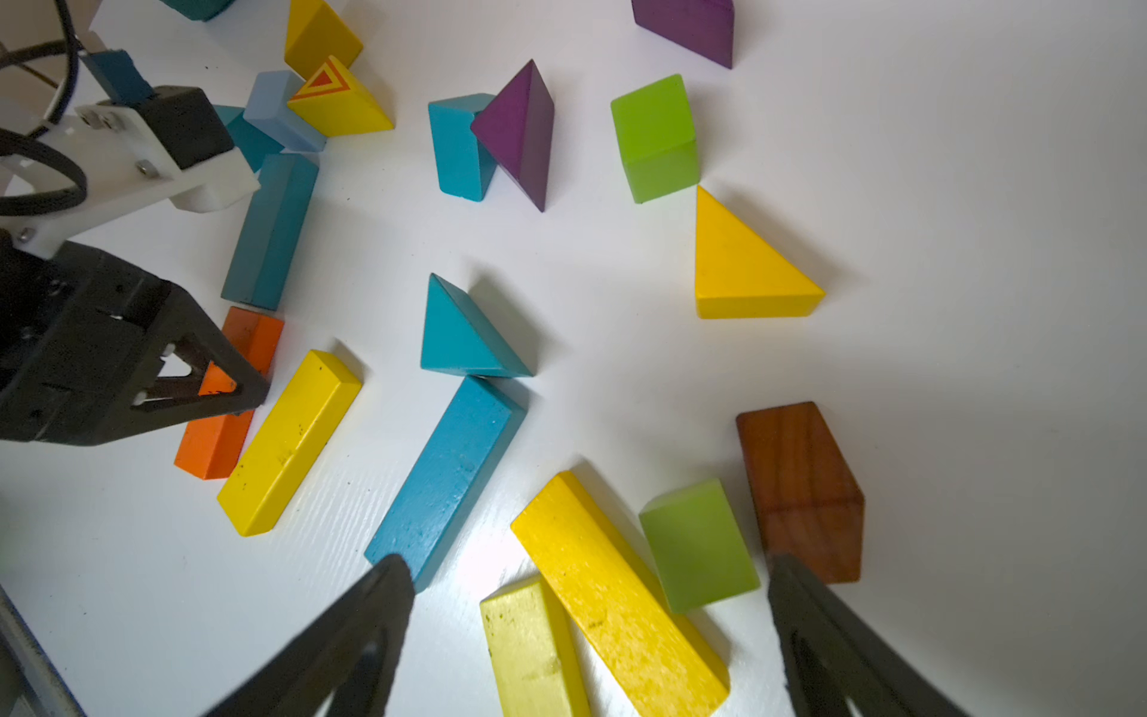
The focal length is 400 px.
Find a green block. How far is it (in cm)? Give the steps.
Location: (698, 547)
Endpoints: (655, 560), (740, 531)
Apparent size = √((740 - 655)² + (560 - 531)²) = 90 px
Real size ≈ 2.9 cm
Distance from the camera = focal length × real size / apparent size = 400 × 2.9 / 90 = 12.9 cm
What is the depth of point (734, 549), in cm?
12.7
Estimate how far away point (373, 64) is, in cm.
25.4
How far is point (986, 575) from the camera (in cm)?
13.0
